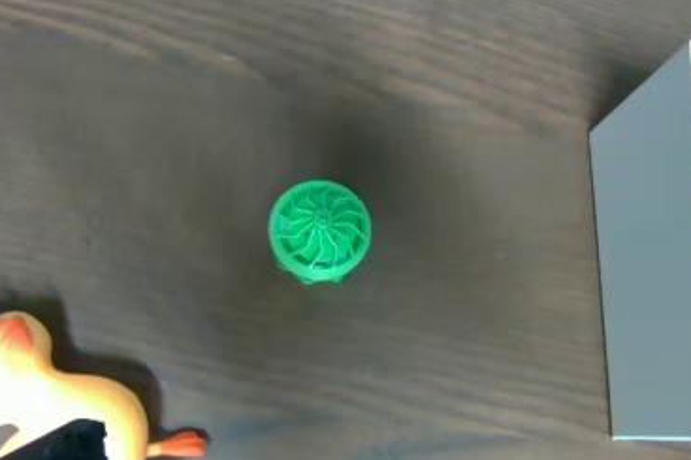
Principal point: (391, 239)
To reach the green round toy, what x, y, z offset in centimetres should be added to the fingertip position? Axes are the camera's: x right, y down, z forward.
-3.6, -4.5, 21.1
